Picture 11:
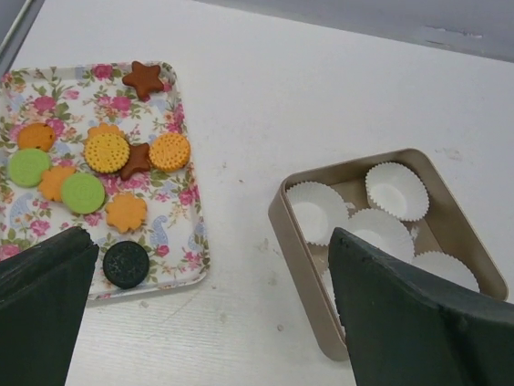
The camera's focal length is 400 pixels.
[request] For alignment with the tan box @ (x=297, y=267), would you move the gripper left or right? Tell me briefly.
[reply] I'm going with right.
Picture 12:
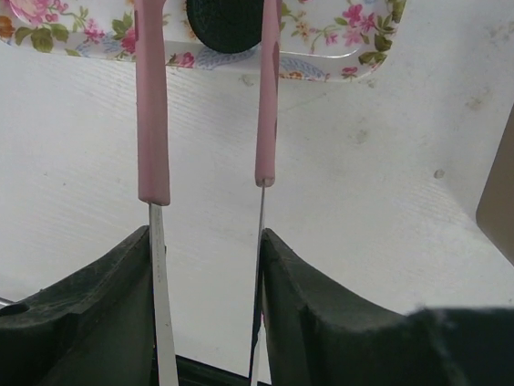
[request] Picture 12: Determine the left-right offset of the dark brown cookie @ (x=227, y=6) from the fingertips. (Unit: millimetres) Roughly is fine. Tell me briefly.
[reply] 7 mm to the right, approximately.
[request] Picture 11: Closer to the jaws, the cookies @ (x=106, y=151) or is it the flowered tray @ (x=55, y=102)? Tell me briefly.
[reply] The cookies is the closer one.
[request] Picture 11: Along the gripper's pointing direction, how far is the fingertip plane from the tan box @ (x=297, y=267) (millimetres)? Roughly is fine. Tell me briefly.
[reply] Roughly 111 mm ahead of the tips.
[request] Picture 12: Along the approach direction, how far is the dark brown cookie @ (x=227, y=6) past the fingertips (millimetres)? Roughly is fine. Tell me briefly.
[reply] The dark brown cookie @ (x=227, y=6) is 111 mm ahead.
